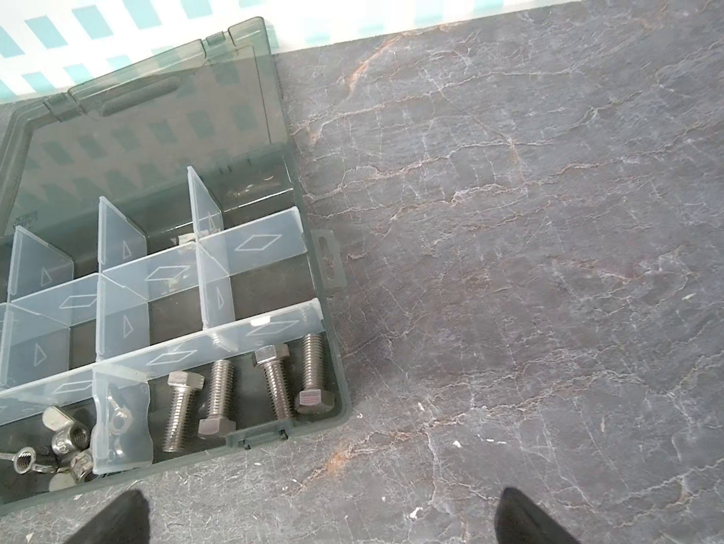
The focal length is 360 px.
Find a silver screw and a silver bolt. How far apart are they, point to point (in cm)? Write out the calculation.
Silver screw: at (221, 378), depth: about 25.6 cm
Silver bolt: at (185, 382), depth: about 25.1 cm
Offset in the image plane: about 2.3 cm
Depth offset = 25.6 - 25.1 = 0.5 cm
Total distance = sqrt(offset in the image plane^2 + depth offset^2) = sqrt(2.3^2 + 0.5^2) = 2.4 cm
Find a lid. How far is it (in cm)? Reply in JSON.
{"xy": [113, 138], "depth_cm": 38.3}
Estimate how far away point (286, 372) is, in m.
0.26
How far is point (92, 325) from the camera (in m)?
0.31
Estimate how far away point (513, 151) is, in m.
0.29
